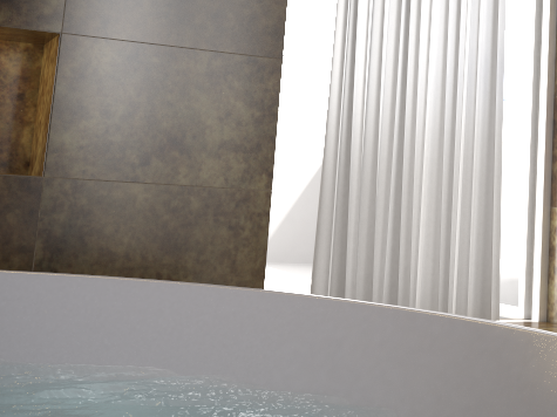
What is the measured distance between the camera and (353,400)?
4.81 ft

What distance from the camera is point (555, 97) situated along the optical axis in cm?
324

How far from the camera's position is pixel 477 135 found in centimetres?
297

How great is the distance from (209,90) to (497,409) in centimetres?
158

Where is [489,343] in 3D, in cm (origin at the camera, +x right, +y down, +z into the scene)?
(28, 18, 137)

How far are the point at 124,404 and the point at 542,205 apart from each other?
2.16m

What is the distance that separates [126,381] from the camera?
1.50 meters

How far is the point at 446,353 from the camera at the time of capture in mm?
1413

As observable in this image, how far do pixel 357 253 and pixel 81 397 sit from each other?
1.45 m

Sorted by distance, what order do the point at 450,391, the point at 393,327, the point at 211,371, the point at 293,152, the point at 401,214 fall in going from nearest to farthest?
1. the point at 450,391
2. the point at 393,327
3. the point at 211,371
4. the point at 401,214
5. the point at 293,152

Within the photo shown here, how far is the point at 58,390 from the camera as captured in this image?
1.44m

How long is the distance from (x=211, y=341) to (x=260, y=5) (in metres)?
1.35

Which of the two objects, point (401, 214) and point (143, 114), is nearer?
point (143, 114)

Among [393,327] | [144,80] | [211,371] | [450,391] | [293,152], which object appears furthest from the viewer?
[293,152]

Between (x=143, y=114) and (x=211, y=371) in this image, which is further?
(x=143, y=114)

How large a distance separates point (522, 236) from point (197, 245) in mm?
1160

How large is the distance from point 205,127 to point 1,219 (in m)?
0.54

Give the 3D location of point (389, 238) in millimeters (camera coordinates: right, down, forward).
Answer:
(309, 81, 2855)

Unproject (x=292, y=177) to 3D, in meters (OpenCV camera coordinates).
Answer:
(0.08, -0.17, 5.44)

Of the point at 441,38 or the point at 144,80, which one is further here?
the point at 441,38

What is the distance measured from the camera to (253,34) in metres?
2.74

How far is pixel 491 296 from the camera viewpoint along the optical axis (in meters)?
3.02

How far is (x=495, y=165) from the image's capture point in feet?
9.85
